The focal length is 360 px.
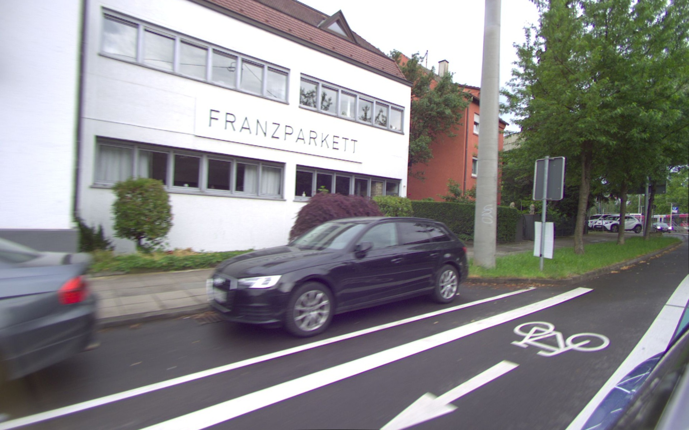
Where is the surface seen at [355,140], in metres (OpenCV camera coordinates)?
(0.77, -3.27, 17.25)

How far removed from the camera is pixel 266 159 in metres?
14.6

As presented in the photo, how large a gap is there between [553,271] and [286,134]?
35.3 feet

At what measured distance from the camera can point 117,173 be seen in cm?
1180

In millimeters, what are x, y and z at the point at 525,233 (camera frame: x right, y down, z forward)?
(9663, 1150, 18498)

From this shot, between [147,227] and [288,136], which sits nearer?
[147,227]

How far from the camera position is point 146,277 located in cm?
702

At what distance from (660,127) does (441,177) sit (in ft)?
44.4

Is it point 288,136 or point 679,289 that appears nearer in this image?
point 679,289

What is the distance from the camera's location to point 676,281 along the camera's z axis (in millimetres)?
8049

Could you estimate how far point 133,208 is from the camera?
357 inches

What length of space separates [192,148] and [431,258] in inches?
405

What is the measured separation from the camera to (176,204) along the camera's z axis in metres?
12.5

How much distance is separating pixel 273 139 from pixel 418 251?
10.5 metres

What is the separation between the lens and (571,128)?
10801 mm

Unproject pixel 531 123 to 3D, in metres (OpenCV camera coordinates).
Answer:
(6.56, -2.88, 12.21)

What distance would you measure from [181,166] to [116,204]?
9.52 meters

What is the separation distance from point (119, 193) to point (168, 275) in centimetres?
566

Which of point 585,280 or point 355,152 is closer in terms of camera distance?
point 585,280

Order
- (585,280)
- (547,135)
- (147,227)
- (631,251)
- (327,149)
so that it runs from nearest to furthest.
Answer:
(585,280) < (147,227) < (547,135) < (631,251) < (327,149)

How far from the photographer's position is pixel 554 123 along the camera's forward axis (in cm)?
1030

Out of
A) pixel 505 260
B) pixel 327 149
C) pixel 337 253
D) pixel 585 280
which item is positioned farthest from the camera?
pixel 327 149

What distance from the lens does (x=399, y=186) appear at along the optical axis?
1961cm
